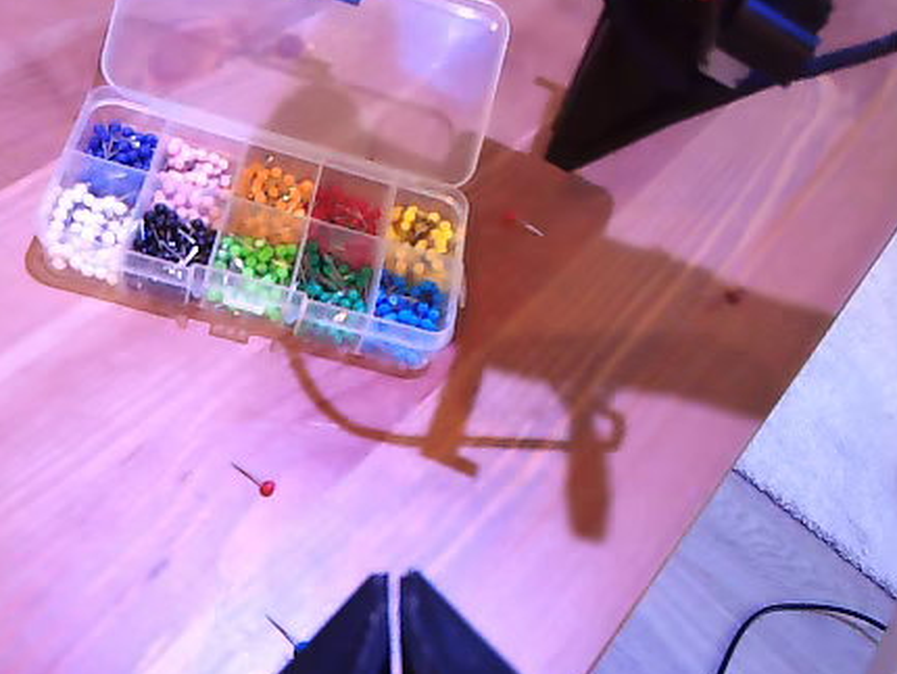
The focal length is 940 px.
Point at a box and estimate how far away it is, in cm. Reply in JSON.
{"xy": [299, 88], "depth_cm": 34.6}
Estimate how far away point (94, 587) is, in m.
0.24
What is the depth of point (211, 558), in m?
0.25
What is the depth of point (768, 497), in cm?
131.3
